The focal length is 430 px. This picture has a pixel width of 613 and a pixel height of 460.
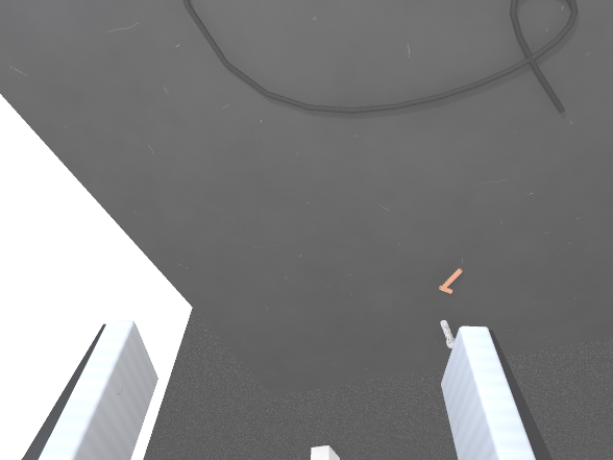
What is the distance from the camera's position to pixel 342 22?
0.970ft

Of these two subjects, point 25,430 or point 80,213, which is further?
point 80,213

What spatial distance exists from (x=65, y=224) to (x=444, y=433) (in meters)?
2.44

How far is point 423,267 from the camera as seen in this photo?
445 mm

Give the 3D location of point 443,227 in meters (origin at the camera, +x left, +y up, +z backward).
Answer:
(-0.132, 0.002, -0.409)

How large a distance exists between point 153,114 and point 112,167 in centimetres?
7.2

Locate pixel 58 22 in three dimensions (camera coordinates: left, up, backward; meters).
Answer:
(0.175, 0.147, -0.307)

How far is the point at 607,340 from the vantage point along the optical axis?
1.81 m

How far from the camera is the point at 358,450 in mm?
2642

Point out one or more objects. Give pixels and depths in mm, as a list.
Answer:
- bolt (447, 334): 500 mm
- hex key (449, 282): 450 mm

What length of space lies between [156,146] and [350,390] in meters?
2.06

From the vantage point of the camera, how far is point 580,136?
1.116 feet

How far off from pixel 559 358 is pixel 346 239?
1938 millimetres

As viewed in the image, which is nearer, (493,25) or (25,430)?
(493,25)

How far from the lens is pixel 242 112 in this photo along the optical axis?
343 mm

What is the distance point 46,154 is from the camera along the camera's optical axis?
645 mm

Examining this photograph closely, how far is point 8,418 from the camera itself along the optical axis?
0.49 meters
